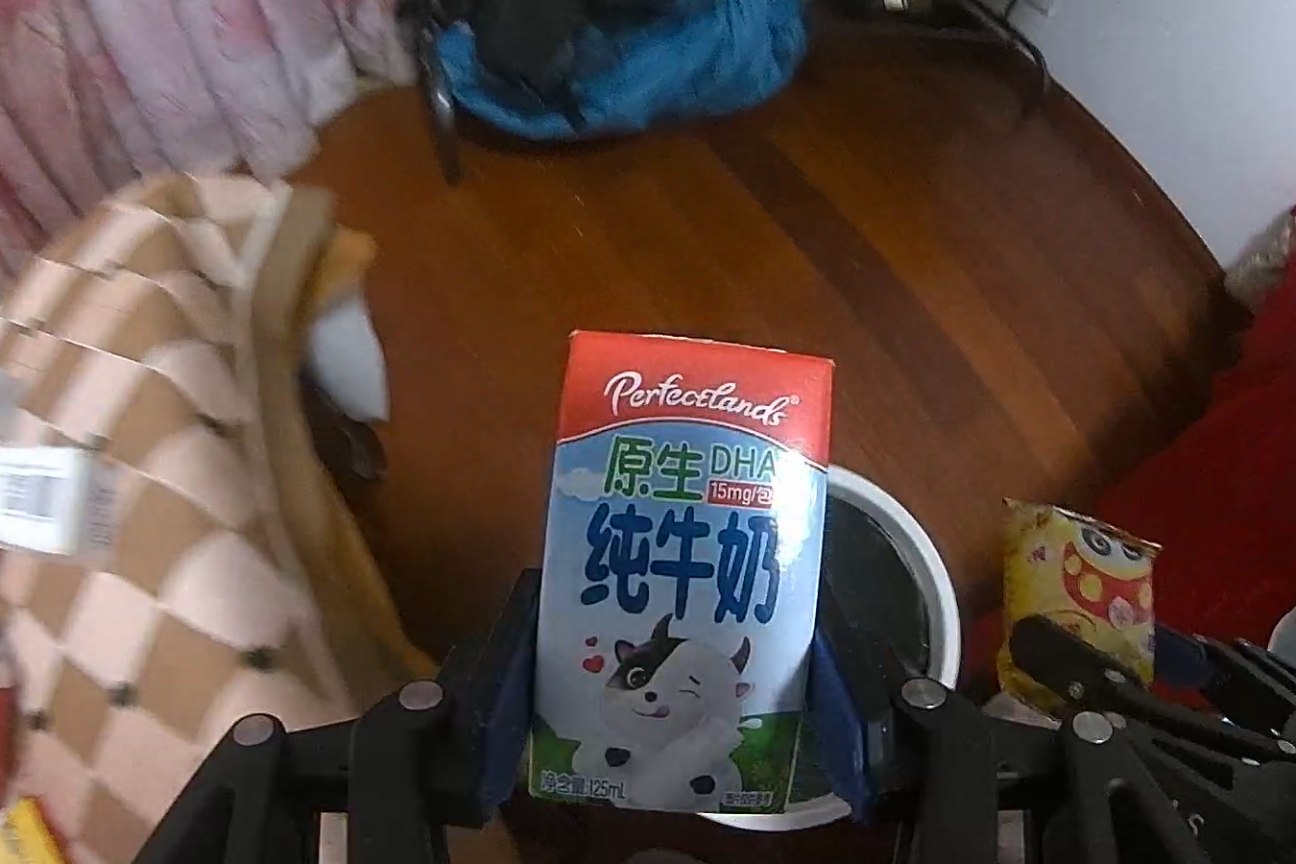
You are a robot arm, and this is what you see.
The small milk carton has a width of forty-eight millimetres.
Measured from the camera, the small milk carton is one hundred two millimetres away.
